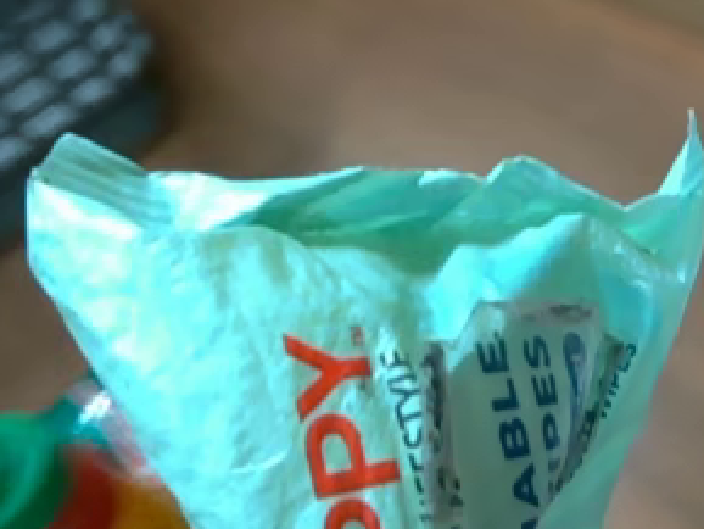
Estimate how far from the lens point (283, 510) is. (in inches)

2.6 inches

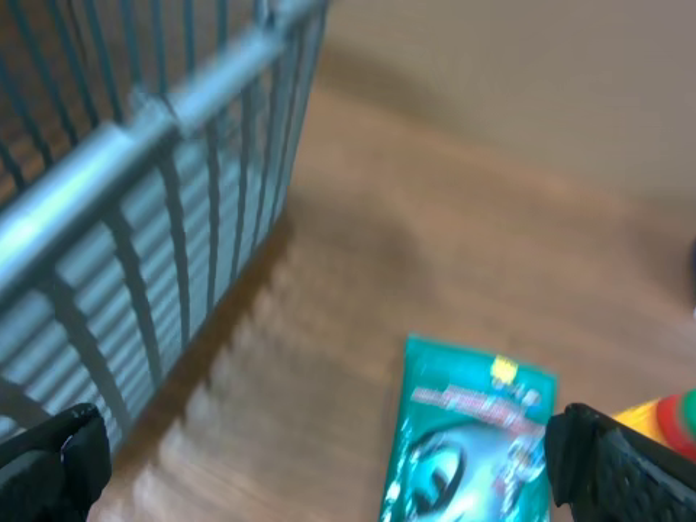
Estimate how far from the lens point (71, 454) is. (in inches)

3.2 inches

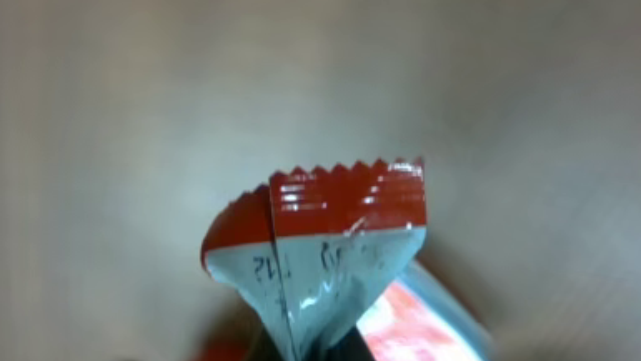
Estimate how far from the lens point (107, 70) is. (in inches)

9.6 inches

